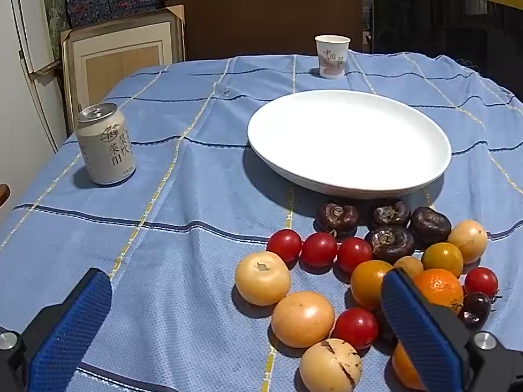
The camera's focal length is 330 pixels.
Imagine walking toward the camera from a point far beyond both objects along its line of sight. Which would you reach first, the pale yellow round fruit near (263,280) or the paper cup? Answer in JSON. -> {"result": "the paper cup"}
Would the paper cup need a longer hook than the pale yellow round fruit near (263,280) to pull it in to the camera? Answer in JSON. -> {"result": "yes"}
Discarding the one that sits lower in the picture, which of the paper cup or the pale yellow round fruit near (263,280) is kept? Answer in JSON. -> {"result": "the paper cup"}
